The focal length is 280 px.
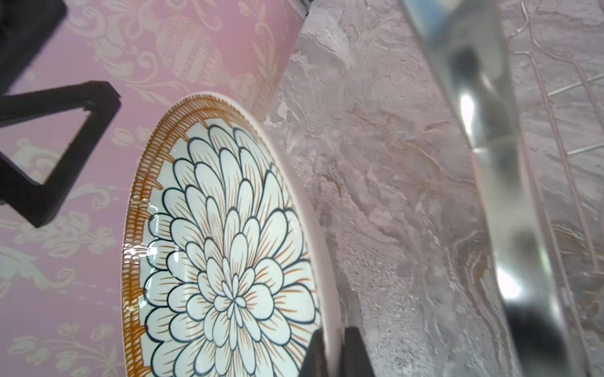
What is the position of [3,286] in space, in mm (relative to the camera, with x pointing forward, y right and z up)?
(363, -337, -104)

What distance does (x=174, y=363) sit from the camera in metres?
0.195

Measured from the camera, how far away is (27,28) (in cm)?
8.8

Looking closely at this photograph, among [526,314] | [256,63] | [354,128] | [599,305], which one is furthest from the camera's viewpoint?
[256,63]

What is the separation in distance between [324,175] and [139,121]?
275 mm

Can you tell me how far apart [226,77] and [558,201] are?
0.460 metres

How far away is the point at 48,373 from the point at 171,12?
0.477 meters

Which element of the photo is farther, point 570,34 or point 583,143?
point 570,34

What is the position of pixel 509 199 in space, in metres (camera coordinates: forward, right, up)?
(0.062, 0.050, -0.002)

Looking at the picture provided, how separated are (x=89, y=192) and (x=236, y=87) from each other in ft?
0.822

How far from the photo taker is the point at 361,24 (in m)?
0.361

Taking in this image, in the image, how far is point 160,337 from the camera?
0.205 meters

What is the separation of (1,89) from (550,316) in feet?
0.491

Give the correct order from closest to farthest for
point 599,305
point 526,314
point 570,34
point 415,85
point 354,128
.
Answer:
point 526,314
point 599,305
point 570,34
point 415,85
point 354,128

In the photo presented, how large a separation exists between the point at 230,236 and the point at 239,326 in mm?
49

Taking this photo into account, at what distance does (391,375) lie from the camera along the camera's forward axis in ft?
0.680

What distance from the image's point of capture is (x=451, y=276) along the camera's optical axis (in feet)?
0.652

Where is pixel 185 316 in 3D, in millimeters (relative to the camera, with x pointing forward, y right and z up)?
(201, -77, -81)

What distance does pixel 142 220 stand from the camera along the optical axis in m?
0.218

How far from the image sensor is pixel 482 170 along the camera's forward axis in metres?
0.066

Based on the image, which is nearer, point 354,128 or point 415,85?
point 415,85

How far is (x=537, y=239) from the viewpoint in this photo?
5.9 centimetres

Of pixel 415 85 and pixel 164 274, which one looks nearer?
pixel 164 274
